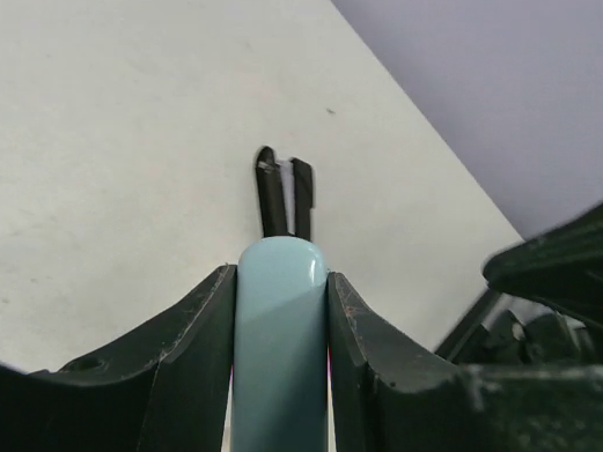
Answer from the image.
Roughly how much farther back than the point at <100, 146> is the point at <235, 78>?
Around 0.132 meters deeper.
